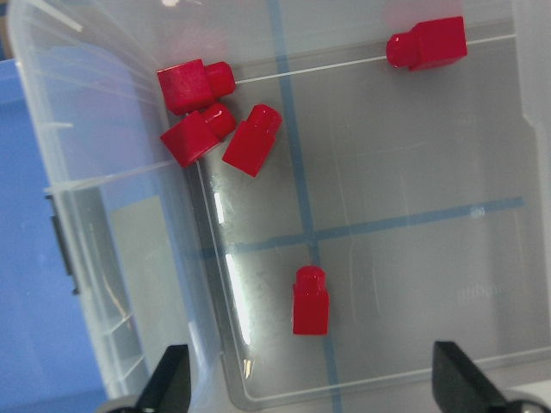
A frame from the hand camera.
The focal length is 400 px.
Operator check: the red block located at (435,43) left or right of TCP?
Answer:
Right, no doubt.
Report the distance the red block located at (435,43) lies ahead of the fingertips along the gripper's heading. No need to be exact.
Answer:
18 centimeters or so.
